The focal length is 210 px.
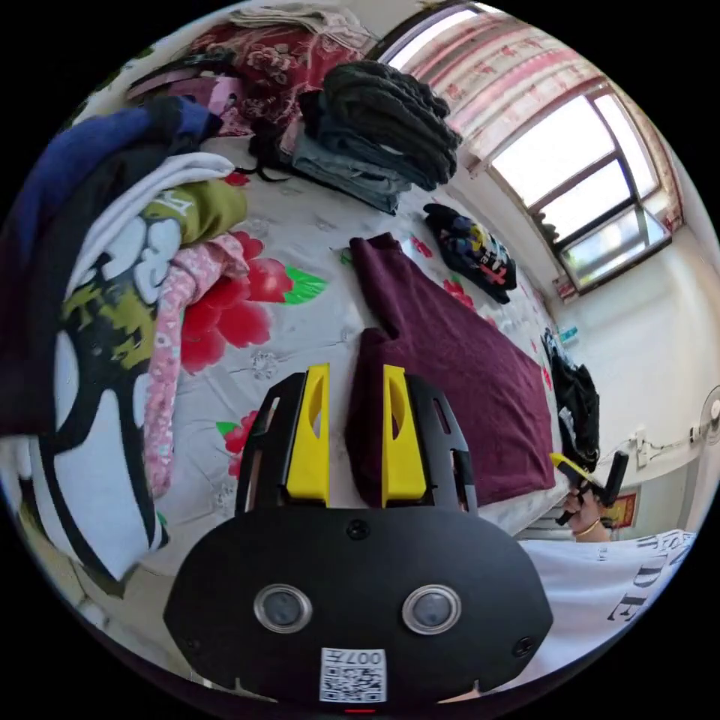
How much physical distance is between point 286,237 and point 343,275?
0.353ft

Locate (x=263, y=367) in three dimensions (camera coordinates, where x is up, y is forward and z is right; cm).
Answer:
(-0.1, 20.4, -10.1)

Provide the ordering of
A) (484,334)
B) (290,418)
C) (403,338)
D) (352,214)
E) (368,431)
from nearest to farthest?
(290,418) < (368,431) < (403,338) < (352,214) < (484,334)

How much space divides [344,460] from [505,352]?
0.529 meters

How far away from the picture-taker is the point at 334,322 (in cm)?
26.7

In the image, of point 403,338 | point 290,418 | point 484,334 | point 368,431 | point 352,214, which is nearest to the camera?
point 290,418

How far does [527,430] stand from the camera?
0.439 metres

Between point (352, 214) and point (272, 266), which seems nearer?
point (272, 266)

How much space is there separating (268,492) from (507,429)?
0.490 metres

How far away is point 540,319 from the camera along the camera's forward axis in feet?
3.757

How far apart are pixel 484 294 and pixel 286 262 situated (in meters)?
0.629

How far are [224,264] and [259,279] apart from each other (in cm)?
5.1

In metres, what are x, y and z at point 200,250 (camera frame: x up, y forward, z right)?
(0.109, 0.148, -0.153)

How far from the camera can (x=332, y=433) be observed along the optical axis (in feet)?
0.717

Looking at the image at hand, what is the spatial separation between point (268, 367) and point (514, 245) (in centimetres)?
206.3

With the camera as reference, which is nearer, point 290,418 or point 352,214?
point 290,418

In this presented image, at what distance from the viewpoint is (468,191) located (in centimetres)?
109.1

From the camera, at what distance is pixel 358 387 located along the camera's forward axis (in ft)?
0.826

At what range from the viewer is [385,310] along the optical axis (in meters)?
0.297

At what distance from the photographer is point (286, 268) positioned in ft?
0.834

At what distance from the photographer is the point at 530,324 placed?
887 millimetres

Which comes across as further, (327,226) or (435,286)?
(435,286)

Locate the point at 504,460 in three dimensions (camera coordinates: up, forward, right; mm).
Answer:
(-195, 351, 292)
